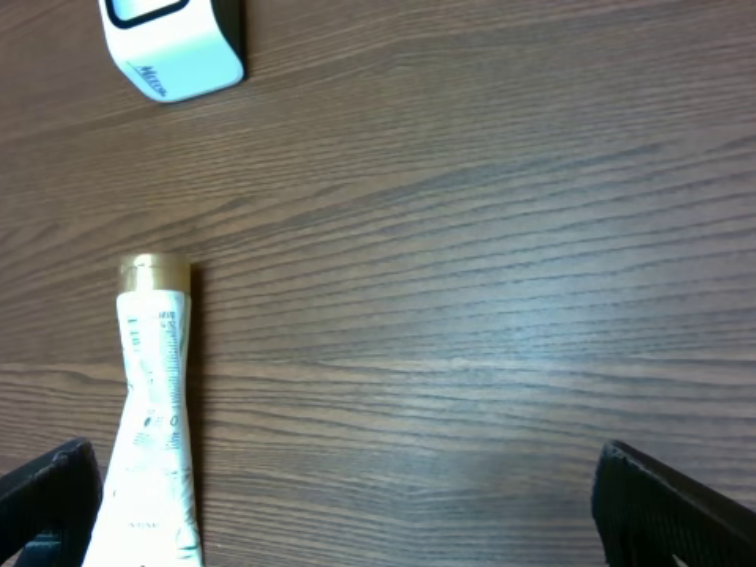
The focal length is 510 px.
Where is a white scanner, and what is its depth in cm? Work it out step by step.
Pixel: (175, 44)
Edges: (109, 51), (240, 51)
Apparent size = 240 - 109 = 131 px
Actual size: about 9.4 cm
Distance from the camera = focal length * actual size / apparent size = 510 * 9.4 / 131 = 36.6 cm
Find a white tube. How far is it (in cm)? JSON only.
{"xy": [147, 522], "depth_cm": 30.9}
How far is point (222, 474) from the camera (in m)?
0.337
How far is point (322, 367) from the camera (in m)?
0.329
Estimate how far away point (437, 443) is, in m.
0.296
